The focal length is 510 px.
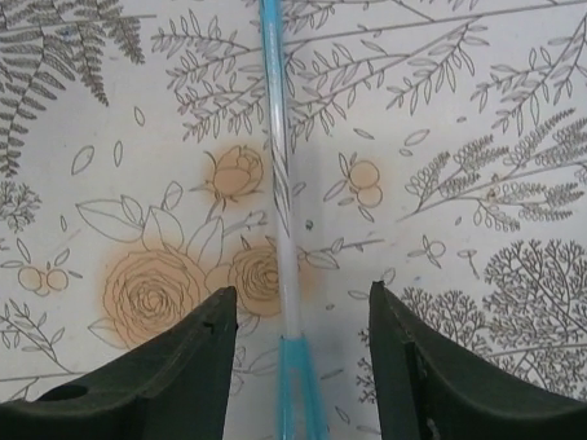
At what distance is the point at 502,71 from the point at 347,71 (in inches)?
2.04

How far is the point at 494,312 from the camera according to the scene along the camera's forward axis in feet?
0.590

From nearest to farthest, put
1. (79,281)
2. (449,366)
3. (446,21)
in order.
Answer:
(449,366) → (446,21) → (79,281)

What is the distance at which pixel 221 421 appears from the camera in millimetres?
119

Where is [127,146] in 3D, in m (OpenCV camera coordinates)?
(-0.059, -0.026, 0.181)

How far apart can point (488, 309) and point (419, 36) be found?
0.098 meters

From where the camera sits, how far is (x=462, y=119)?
0.564 feet

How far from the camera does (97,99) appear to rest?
0.590ft

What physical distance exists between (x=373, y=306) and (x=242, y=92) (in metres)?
0.087

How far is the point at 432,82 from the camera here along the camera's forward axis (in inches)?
6.73

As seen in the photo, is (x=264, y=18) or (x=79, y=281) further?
(x=79, y=281)

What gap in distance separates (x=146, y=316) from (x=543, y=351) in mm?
147

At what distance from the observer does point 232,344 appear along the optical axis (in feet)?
0.441

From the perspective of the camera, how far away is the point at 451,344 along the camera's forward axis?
9.8cm

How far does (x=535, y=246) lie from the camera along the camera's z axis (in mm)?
176

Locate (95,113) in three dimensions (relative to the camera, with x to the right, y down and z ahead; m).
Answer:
(-0.070, -0.037, 0.181)

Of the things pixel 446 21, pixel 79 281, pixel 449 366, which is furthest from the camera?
pixel 79 281

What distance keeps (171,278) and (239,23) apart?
3.64 inches

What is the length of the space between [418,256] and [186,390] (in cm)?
11.3

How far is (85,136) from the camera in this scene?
18.2 centimetres

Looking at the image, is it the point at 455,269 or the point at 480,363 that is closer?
the point at 480,363

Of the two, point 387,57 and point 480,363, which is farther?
point 387,57

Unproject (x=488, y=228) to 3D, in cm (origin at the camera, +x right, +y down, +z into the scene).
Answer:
(6.8, 0.3, 17.6)
